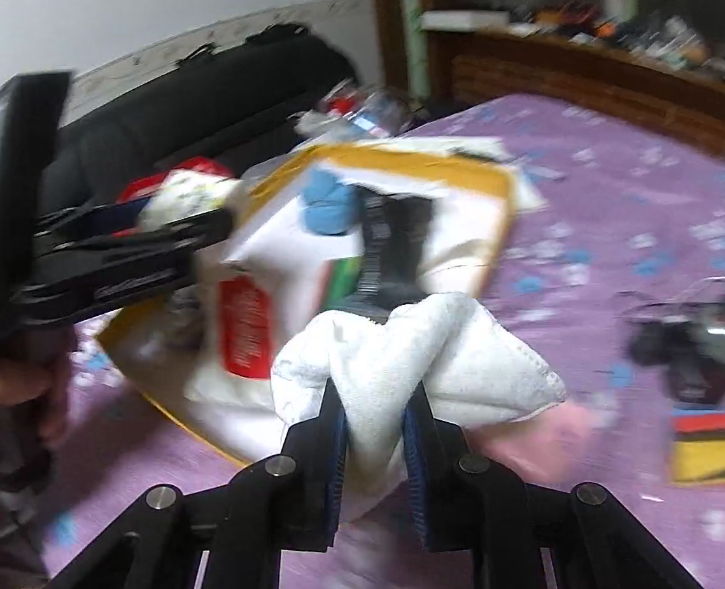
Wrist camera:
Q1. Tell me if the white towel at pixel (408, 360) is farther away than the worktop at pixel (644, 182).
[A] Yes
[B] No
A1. [B] No

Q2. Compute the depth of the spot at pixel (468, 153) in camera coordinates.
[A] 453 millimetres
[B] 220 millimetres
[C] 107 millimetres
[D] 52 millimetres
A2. [A] 453 millimetres

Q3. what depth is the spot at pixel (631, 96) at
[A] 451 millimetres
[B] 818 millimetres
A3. [B] 818 millimetres

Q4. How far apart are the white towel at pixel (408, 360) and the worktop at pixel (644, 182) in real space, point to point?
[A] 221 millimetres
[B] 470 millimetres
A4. [B] 470 millimetres

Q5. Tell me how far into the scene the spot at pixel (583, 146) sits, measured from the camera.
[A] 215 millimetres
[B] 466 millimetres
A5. [B] 466 millimetres

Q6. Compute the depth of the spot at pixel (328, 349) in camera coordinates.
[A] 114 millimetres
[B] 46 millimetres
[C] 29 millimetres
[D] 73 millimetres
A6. [A] 114 millimetres

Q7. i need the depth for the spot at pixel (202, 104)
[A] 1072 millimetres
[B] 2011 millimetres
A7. [A] 1072 millimetres

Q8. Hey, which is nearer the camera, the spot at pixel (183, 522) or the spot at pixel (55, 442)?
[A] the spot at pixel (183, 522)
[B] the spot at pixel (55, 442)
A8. [A] the spot at pixel (183, 522)

